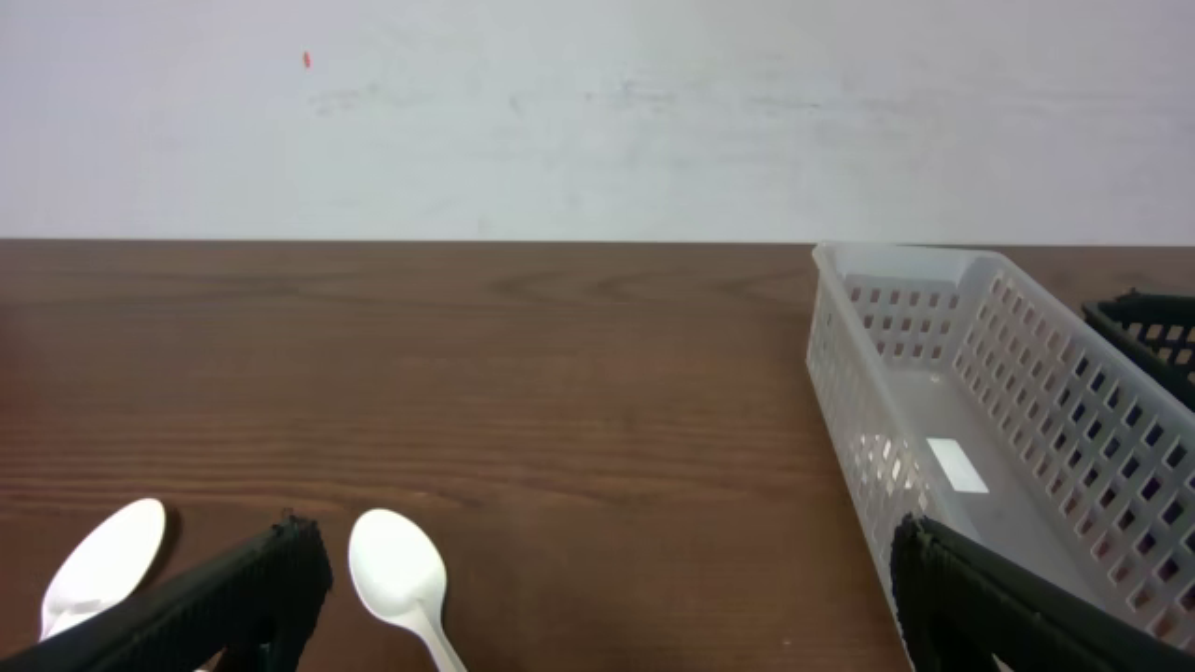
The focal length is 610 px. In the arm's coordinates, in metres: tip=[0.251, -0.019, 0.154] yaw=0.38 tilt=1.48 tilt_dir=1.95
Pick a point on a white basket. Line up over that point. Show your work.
White basket: at (956, 357)
Going straight down, the gripper lands: below the image
Error right in the image ~ 0.255 m
Error up in the image ~ 0.291 m
Image right, in the arm's axes = (cos(yaw), sin(yaw)) = (cos(0.38), sin(0.38)) = (0.929, 0.371)
Image up, in the arm's axes = (-sin(yaw), cos(yaw)) = (-0.371, 0.929)
Move = error right * image right + error up * image up = 0.255 * (0.929, 0.371) + 0.291 * (-0.371, 0.929) = (0.129, 0.365) m
New position = tip + move = (0.251, -0.019) + (0.129, 0.365) = (0.380, 0.346) m
Distance to move = sqrt(0.129**2 + 0.365**2) = 0.387 m
Lined up before moving (within 0.02 m)? 0.387 >= 0.02, so no
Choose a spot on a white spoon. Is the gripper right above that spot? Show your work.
White spoon: at (396, 566)
Going straight down, the gripper lands: below the image
Error right in the image ~ -0.086 m
Error up in the image ~ 0.117 m
Image right, in the arm's axes = (cos(yaw), sin(yaw)) = (cos(0.38), sin(0.38)) = (0.929, 0.371)
Image up, in the arm's axes = (-sin(yaw), cos(yaw)) = (-0.371, 0.929)
Move = error right * image right + error up * image up = -0.086 * (0.929, 0.371) + 0.117 * (-0.371, 0.929) = (-0.123, 0.077) m
New position = tip + move = (0.251, -0.019) + (-0.123, 0.077) = (0.128, 0.058) m
Distance to move = sqrt((-0.123)**2 + 0.077**2) = 0.145 m
Lined up (within 0.02 m)? 0.145 >= 0.02, so no
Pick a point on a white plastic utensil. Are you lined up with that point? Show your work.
White plastic utensil: at (101, 572)
Going straight down, the gripper lands: below the image
Error right in the image ~ -0.216 m
Error up in the image ~ 0.110 m
Image right, in the arm's axes = (cos(yaw), sin(yaw)) = (cos(0.38), sin(0.38)) = (0.929, 0.371)
Image up, in the arm's axes = (-sin(yaw), cos(yaw)) = (-0.371, 0.929)
Move = error right * image right + error up * image up = -0.216 * (0.929, 0.371) + 0.110 * (-0.371, 0.929) = (-0.241, 0.022) m
New position = tip + move = (0.251, -0.019) + (-0.241, 0.022) = (0.010, 0.003) m
Distance to move = sqrt((-0.241)**2 + 0.022**2) = 0.242 m
Lined up (within 0.02 m)? 0.242 >= 0.02, so no
